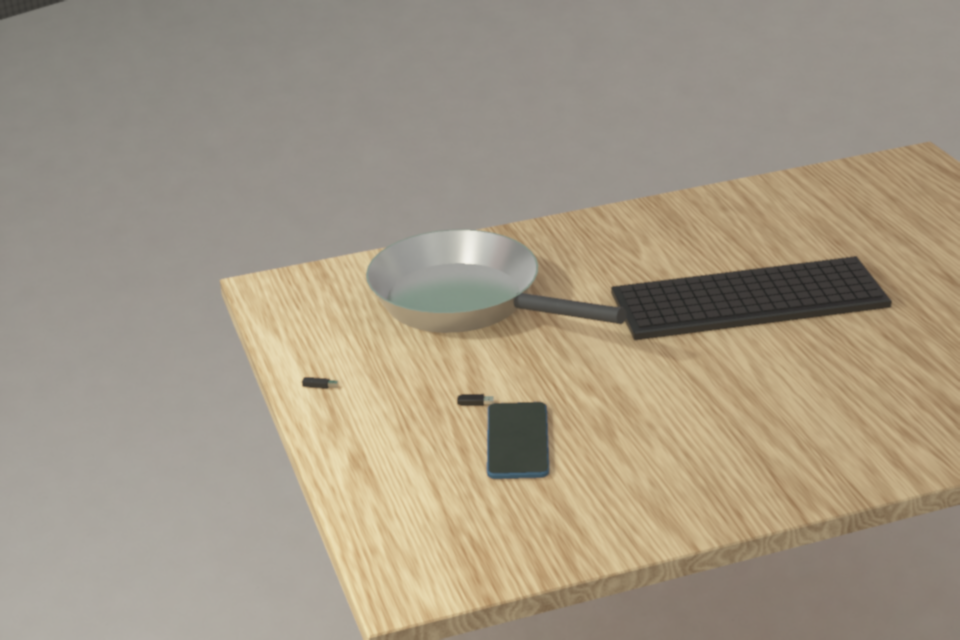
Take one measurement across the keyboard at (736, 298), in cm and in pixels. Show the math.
Real size ~ 35.2 cm
Opposite edges: (626, 313), (876, 281)
Size in the image = sqrt((876 - 626)**2 + (313 - 281)**2) = 252 px
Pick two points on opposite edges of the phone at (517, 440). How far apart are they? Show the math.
Real size ~ 7.2 cm
Opposite edges: (487, 440), (547, 440)
Size in the image = 547 - 487 = 60 px
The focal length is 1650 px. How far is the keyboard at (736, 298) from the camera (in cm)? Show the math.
Distance from the camera = focal length * real size / size in the image = 1650 * 35.2 / 252 = 230.5 cm
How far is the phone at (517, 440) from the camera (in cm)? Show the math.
Distance from the camera = focal length * real size / size in the image = 1650 * 7.2 / 60 = 198.0 cm
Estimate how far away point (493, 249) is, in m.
2.371
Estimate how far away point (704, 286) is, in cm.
227.3
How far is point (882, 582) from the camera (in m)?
2.710
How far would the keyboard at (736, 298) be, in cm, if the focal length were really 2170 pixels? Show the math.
Distance from the camera = focal length * real size / size in the image = 2170 * 35.2 / 252 = 303.1 cm
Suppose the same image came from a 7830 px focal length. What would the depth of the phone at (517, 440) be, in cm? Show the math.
Distance from the camera = focal length * real size / size in the image = 7830 * 7.2 / 60 = 939.6 cm
